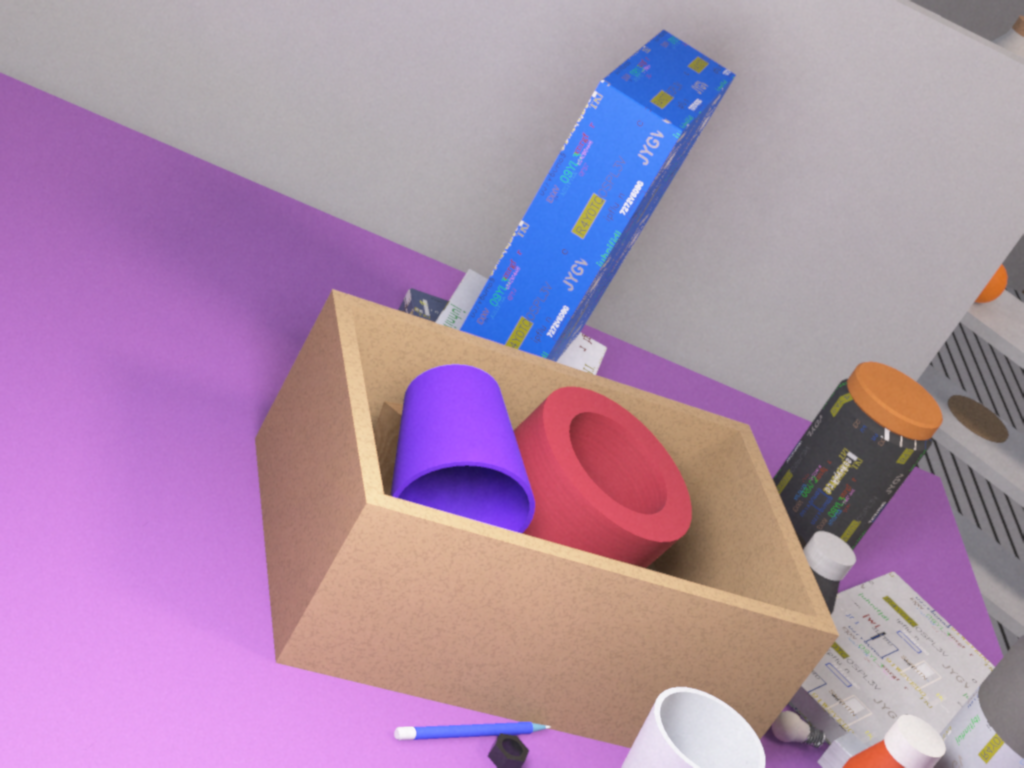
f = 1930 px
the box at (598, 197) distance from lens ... 120.4 cm
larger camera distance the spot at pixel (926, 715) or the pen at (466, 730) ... The spot at pixel (926, 715)
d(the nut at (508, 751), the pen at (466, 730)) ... 2.9 cm
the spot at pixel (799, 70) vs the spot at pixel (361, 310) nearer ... The spot at pixel (361, 310)
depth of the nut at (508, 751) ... 108.2 cm
